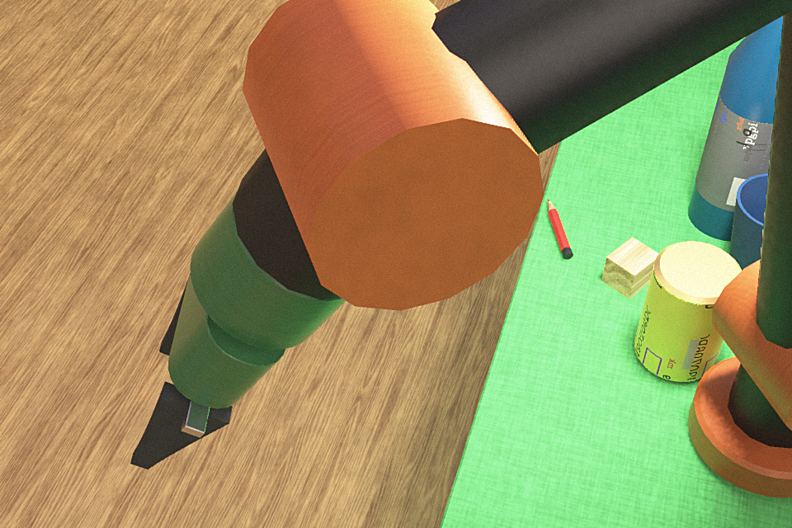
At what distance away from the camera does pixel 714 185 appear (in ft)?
3.427

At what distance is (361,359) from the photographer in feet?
6.223

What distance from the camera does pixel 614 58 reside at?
44.4 cm

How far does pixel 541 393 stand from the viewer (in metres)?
0.943

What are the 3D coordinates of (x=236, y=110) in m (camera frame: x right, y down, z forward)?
(-0.358, -0.343, 2.397)

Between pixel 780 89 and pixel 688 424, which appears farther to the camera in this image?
pixel 688 424

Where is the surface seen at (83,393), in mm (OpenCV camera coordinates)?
(-538, 222, 1841)

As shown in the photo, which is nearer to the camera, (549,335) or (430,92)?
(430,92)

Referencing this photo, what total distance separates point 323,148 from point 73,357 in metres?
1.609

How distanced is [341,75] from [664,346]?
1.945 feet

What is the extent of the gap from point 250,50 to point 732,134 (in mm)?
657

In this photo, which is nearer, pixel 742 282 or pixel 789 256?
pixel 789 256

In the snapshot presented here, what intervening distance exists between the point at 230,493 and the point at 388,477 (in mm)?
253

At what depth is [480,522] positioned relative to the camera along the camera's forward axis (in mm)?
853

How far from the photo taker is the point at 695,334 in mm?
902

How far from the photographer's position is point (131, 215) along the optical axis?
84.80 inches

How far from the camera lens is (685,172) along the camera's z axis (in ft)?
3.787

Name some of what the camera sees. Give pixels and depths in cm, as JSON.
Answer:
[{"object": "pencil", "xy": [559, 232], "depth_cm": 107.3}, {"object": "can", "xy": [683, 311], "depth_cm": 88.7}]
